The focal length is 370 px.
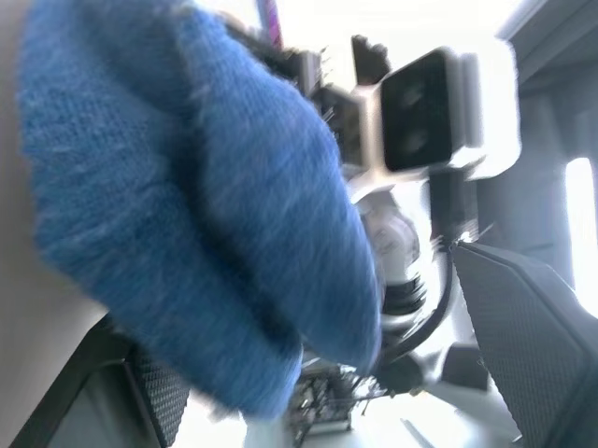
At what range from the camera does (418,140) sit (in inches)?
5.07

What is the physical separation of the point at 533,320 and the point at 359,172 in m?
0.098

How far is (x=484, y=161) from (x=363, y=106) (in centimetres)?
5.2

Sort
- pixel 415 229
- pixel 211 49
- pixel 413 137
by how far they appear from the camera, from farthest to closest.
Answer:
pixel 415 229
pixel 413 137
pixel 211 49

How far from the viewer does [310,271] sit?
60 mm

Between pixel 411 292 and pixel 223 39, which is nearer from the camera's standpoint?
pixel 223 39

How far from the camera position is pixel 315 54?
14.3 cm

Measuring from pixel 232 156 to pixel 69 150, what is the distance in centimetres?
2.5

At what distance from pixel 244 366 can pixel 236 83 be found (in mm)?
47

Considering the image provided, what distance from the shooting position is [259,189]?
0.056 metres

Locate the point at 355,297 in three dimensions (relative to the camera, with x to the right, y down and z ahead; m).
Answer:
(0.010, 0.013, 0.065)

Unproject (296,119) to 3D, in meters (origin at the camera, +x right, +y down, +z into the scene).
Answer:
(0.000, -0.017, 0.061)

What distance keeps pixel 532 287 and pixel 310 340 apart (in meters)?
0.043

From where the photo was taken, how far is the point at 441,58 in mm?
121

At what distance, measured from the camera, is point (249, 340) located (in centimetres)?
6.1

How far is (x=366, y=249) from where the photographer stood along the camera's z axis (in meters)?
0.068

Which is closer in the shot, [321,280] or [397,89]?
[321,280]

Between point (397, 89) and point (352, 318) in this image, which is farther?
point (397, 89)

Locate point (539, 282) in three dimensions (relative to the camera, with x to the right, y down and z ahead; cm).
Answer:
(4.6, 1.1, 6.9)

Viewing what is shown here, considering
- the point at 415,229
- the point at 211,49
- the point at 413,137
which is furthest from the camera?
the point at 415,229

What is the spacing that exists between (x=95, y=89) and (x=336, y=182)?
42 millimetres

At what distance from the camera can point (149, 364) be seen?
0.203ft

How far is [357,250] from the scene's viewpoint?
0.211ft
